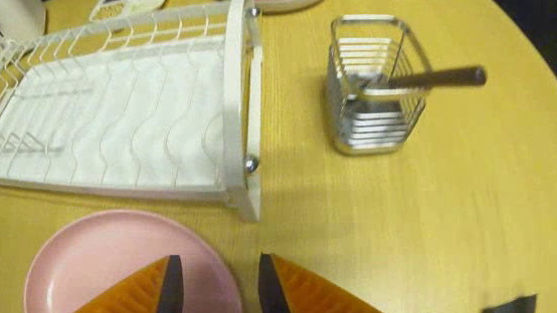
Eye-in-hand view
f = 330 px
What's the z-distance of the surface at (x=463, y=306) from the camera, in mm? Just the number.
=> 210
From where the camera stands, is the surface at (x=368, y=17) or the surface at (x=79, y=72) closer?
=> surface at (x=368, y=17)
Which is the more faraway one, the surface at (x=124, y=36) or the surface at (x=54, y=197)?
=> surface at (x=124, y=36)
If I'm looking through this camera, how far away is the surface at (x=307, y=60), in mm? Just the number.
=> 373
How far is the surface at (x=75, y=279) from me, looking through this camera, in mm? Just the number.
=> 235
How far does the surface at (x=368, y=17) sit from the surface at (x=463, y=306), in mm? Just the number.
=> 292
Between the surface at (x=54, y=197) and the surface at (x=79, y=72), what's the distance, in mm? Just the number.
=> 219
